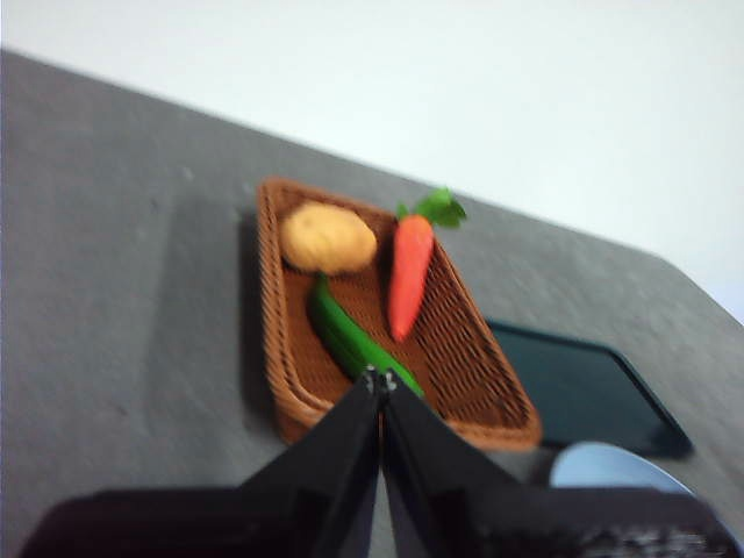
Is the potato positioned to the left or right of the gripper in this frame? Use a full sentence. The potato lies to the gripper's left.
If the hand keeps moving straight where it points, how far until the fingertips are level with the wicker basket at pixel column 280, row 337? Use a full sentence. In the pointing direction, the distance still to close between the jaws and the wicker basket is 17.6 centimetres.
distance from fingertips to the pepper? Use a full sentence. The pepper is located 26.6 centimetres from the end effector's fingertips.
How far forward until the jaws are level with the carrot? Use a full sentence. Measured along the approach axis, the fingertips are short of the carrot by 34.7 centimetres.
Determine the left-right offset of the carrot from the fingertips. Use a full sentence. Taken left-right from the claw, the carrot is located 2.5 centimetres right.
How far must the arm move sideways so the gripper is aligned with the wicker basket? Use a full sentence. Seen from the wrist camera, the wicker basket is offset from the fingertips by 6.1 centimetres left.
